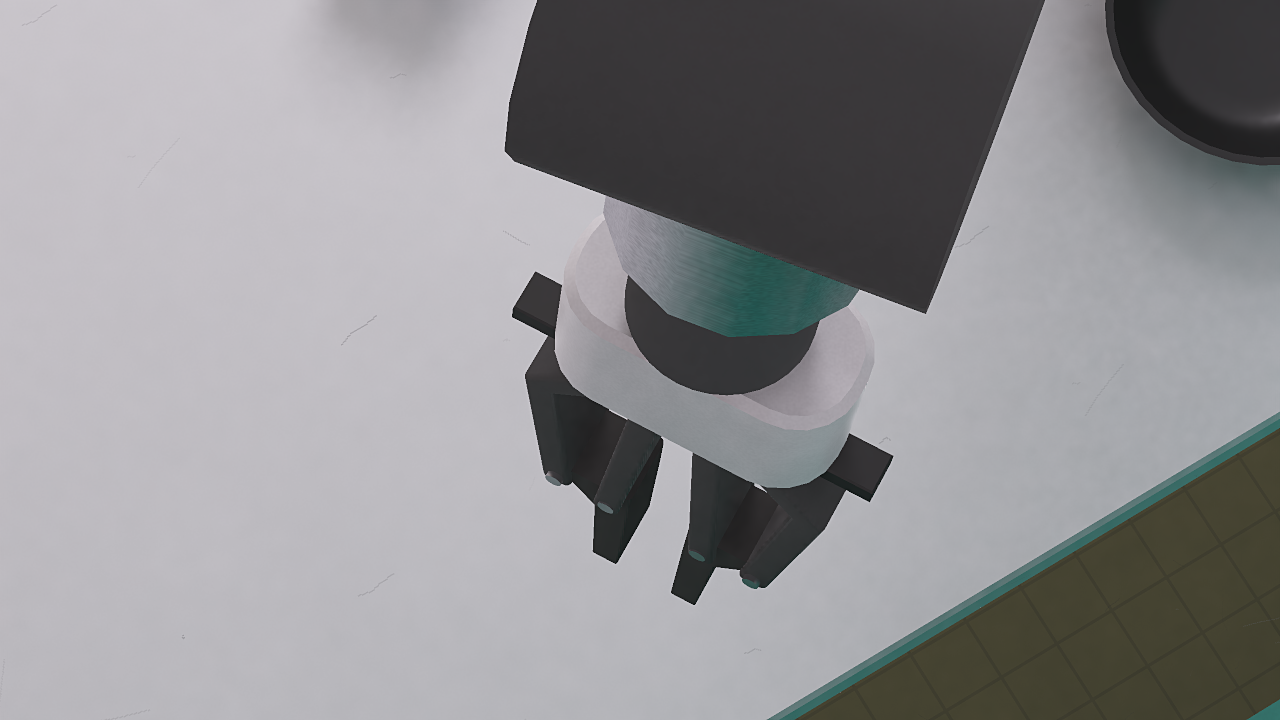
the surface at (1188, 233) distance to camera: 122 cm.
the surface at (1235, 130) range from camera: 122 cm.
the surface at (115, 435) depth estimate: 120 cm.
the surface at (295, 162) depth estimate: 122 cm.
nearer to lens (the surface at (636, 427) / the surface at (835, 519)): The surface at (636, 427).
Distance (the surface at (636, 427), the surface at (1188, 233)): 47 cm.
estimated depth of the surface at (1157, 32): 123 cm.
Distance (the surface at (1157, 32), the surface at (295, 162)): 32 cm.
